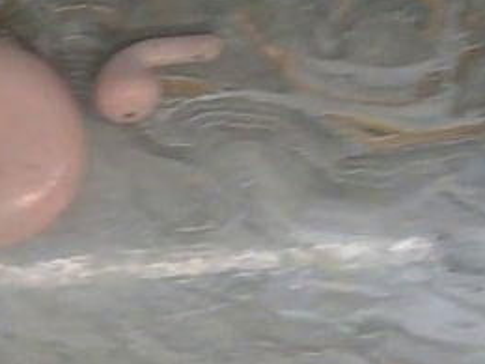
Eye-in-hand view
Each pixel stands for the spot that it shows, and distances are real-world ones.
Measured point to point, the point at (286, 114) and the point at (297, 262) are 44 millimetres apart.
The offset in depth of the point at (297, 262) relative to the point at (73, 75) is 38 millimetres.
Comparing the point at (53, 151) with the point at (79, 228), the nearer to the camera is the point at (53, 151).
